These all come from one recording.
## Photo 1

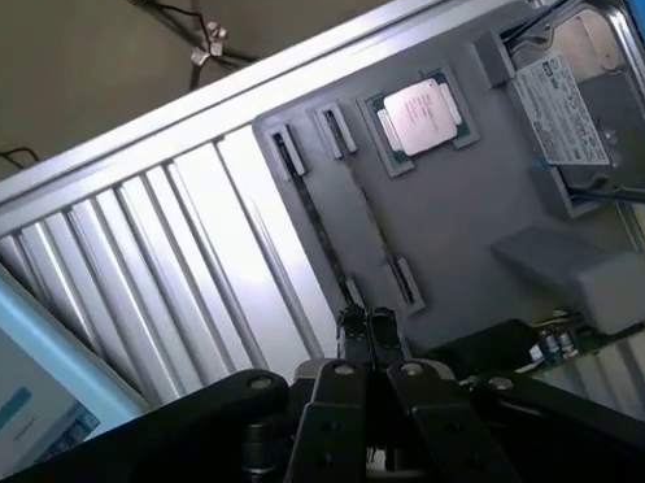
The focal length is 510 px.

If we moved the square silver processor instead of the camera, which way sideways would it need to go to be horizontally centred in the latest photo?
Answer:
left
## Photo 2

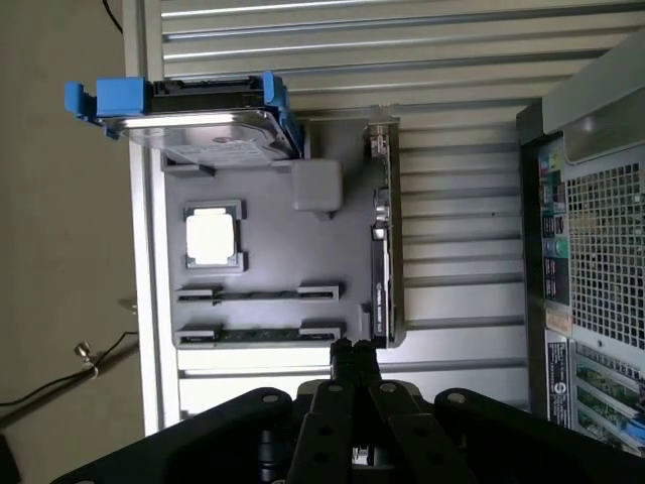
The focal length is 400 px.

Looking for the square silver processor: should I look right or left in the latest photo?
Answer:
left
